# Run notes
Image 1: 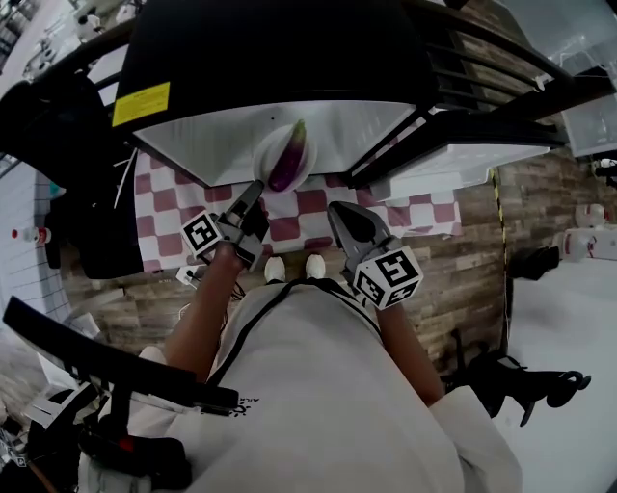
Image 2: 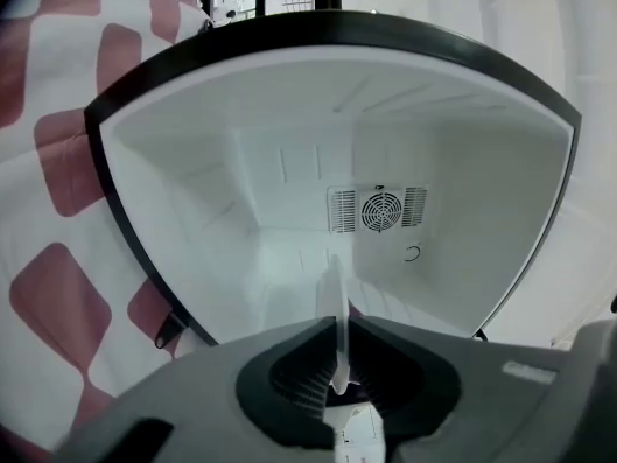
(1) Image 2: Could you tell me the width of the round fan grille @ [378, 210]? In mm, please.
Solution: Looks like 87 mm.
